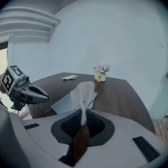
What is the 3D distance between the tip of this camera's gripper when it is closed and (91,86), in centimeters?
5.9

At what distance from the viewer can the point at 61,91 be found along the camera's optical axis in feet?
1.13

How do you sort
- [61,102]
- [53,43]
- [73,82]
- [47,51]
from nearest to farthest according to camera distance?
[61,102] → [73,82] → [53,43] → [47,51]

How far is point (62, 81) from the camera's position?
53.0 cm

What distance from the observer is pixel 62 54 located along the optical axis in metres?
0.94

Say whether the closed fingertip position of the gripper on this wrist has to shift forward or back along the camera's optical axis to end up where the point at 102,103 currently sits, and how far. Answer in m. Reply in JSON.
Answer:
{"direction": "forward", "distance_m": 0.127}

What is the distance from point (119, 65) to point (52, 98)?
82.0 centimetres

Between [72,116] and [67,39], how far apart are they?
47.46 inches

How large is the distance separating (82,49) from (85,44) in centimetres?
9.0

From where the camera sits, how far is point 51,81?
21.49 inches

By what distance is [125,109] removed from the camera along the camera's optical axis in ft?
0.59

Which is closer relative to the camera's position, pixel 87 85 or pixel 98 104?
pixel 87 85

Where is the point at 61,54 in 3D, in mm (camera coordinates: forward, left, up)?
(956, 503, 651)

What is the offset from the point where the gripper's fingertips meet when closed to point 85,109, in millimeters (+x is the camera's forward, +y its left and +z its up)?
(0, -12, -4)

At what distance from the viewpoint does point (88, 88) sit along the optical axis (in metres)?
0.13

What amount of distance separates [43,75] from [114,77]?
1579mm

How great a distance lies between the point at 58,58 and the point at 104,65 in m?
1.10

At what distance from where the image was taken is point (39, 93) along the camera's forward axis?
0.486 ft

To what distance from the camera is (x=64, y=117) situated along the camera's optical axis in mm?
64

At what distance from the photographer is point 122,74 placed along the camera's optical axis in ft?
1.96

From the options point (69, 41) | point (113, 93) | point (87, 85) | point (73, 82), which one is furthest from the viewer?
point (69, 41)

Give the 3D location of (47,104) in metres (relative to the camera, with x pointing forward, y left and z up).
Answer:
(0.219, 0.195, -0.109)

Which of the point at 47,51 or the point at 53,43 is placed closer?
the point at 53,43

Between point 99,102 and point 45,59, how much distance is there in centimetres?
160.7

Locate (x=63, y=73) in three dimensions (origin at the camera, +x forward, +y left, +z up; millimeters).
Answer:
(975, 423, 221)

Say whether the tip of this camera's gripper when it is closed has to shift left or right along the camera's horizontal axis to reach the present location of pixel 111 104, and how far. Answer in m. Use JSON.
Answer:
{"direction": "right", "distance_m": 0.146}

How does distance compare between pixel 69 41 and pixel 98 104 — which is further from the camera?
pixel 69 41
